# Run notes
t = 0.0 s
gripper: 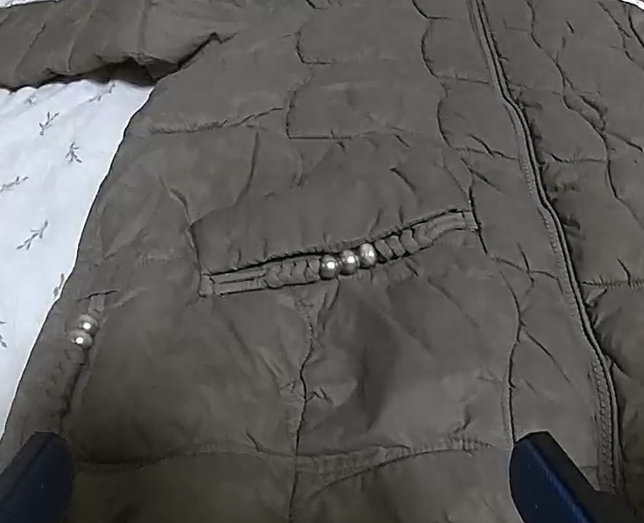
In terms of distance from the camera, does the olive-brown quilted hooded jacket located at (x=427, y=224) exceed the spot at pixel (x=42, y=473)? Yes
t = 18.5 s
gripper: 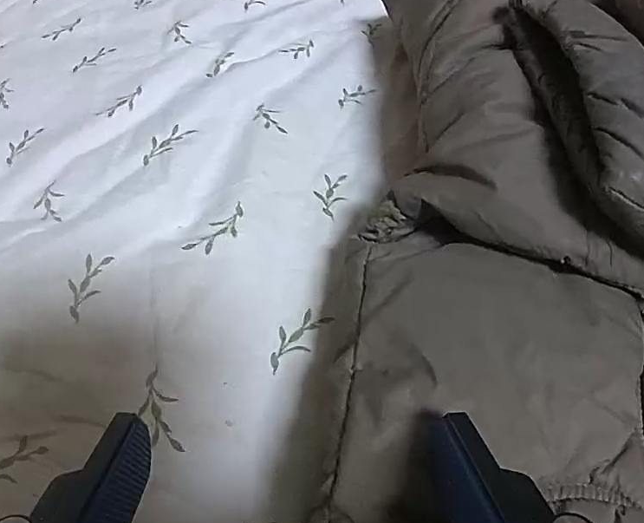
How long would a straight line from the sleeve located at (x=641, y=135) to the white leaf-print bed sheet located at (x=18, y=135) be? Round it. 25 cm
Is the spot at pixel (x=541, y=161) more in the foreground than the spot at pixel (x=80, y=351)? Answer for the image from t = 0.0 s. No
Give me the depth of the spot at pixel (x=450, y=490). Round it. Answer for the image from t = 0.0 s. 18 cm
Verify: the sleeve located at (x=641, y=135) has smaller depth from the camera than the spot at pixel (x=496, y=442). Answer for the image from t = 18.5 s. No
